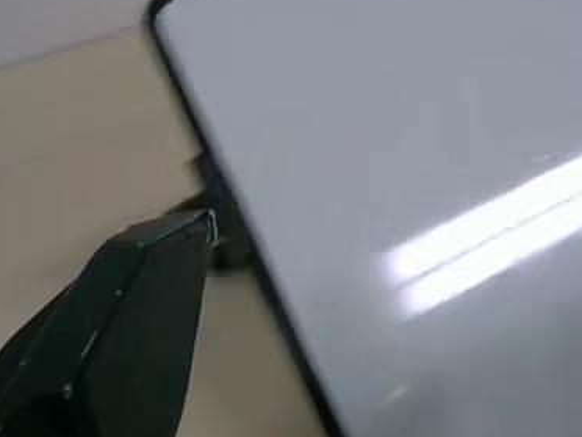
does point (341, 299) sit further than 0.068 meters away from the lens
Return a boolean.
True
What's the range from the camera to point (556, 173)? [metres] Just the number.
0.181
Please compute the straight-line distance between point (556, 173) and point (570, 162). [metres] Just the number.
0.006
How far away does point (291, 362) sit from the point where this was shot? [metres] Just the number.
0.165
